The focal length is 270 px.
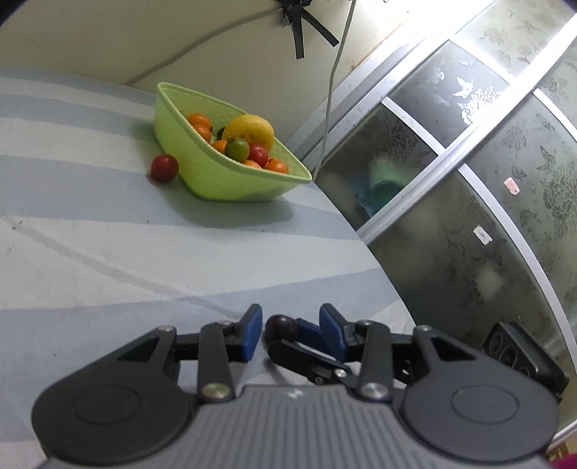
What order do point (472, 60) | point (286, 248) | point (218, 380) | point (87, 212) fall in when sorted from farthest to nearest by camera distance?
point (472, 60), point (286, 248), point (87, 212), point (218, 380)

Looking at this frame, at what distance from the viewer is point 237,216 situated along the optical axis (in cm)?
26.3

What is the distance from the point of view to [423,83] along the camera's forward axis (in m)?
0.514

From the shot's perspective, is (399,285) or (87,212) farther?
(399,285)

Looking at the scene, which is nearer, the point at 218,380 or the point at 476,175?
the point at 218,380

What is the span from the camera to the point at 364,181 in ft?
2.086

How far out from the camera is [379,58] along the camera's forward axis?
1.710 ft

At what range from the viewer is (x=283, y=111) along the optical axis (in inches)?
22.97

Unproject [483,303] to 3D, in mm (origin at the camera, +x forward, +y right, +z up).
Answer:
(439, 383, -115)

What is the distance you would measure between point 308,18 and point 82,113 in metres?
0.430

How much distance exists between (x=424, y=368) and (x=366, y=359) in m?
0.019

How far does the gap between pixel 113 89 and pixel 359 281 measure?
45.7 cm

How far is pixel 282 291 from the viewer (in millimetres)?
233

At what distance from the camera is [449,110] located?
48.7 cm

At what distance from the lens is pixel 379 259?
0.569 m

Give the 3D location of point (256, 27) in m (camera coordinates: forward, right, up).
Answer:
(0.358, -0.067, 0.389)

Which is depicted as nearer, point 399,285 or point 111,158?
point 111,158

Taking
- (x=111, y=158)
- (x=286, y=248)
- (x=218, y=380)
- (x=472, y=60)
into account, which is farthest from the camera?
(x=472, y=60)

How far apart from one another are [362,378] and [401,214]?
513mm

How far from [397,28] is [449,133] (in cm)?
31.5

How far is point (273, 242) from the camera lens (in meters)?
0.275

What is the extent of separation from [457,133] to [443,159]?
10.1cm

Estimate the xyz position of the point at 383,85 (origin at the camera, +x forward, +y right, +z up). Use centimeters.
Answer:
(56.3, 22.5, 40.5)
